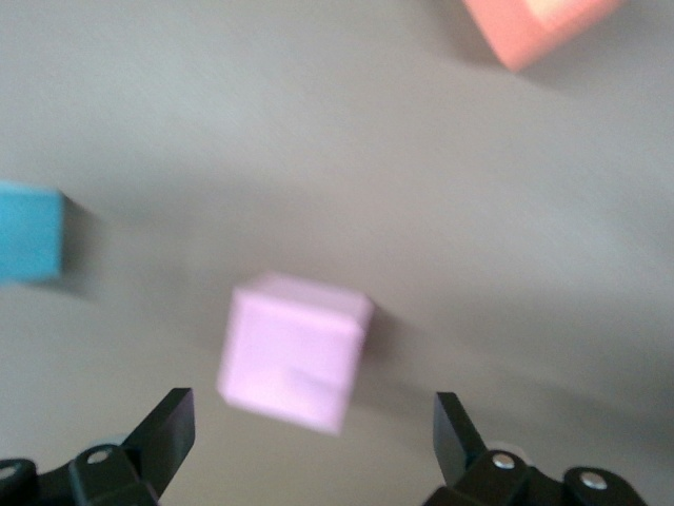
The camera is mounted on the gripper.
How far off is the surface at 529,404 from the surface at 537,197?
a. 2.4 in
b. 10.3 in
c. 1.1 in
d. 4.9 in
d
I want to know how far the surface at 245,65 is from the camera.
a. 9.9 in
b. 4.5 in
a
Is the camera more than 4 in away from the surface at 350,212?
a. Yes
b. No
a
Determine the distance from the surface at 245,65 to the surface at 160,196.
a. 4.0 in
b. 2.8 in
a
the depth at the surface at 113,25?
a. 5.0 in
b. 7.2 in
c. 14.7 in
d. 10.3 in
d
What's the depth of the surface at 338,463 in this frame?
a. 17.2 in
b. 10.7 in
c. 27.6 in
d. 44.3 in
b
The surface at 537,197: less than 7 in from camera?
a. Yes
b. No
b
